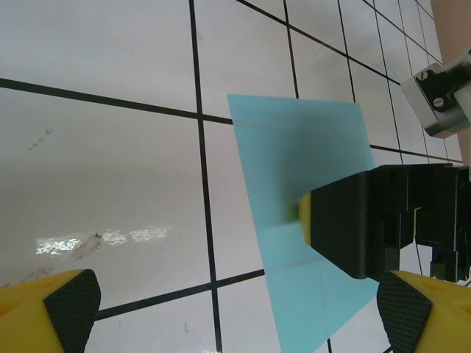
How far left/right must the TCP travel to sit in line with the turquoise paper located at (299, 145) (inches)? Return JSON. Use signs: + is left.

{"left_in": -2.0}

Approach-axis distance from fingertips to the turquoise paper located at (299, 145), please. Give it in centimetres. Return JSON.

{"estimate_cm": 15.5}

